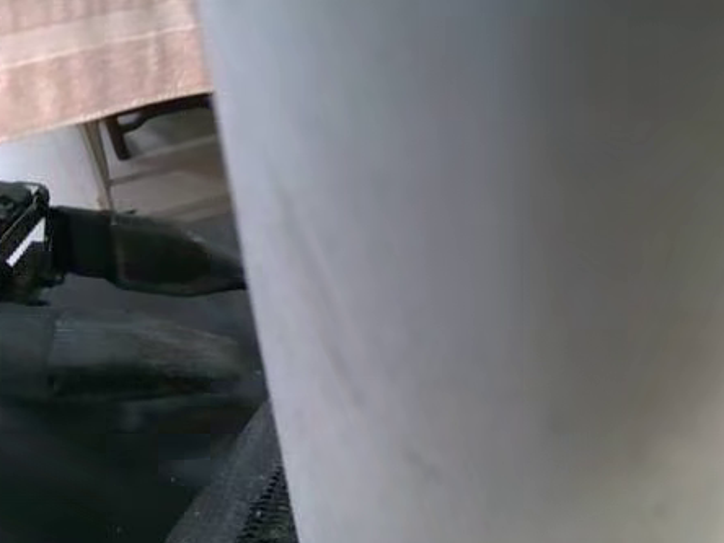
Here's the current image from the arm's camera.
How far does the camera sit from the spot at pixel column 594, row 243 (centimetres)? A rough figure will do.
Approximately 4 centimetres
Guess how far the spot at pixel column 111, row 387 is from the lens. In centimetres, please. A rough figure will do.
Approximately 19 centimetres
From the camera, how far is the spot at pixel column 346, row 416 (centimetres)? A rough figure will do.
Approximately 6 centimetres
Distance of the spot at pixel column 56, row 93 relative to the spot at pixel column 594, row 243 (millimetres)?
Approximately 994 millimetres
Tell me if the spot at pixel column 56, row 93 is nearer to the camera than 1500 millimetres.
Yes
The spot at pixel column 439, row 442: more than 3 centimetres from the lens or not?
Yes
